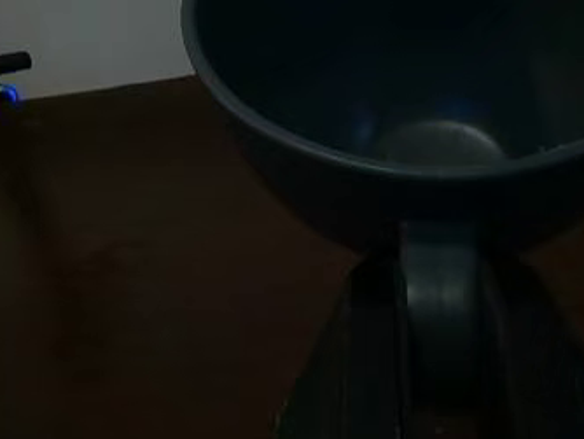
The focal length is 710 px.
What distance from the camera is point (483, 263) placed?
9.5 cm

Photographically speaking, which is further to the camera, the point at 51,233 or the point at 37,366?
the point at 51,233

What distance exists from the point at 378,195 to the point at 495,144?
75mm

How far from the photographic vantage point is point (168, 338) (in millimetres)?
339

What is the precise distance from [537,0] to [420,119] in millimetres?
38

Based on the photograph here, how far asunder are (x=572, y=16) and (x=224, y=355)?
22.2 cm

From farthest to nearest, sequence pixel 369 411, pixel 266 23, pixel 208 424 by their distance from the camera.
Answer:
pixel 208 424, pixel 266 23, pixel 369 411

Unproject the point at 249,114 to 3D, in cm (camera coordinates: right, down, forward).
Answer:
(-0.6, -1.5, 10.4)

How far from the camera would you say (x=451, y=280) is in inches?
3.67

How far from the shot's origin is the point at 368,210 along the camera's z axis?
103 mm

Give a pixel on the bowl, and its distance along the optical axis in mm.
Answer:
(448, 42), 163 mm

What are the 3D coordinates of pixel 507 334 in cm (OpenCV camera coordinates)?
(2.6, 1.4, 8.3)

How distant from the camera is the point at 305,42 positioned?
15.3 cm

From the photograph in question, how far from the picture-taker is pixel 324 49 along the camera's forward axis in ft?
0.513

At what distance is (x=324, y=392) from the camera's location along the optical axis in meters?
0.079

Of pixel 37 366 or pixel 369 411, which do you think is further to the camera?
pixel 37 366

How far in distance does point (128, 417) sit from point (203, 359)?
3.9 centimetres

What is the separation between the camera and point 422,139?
0.166m
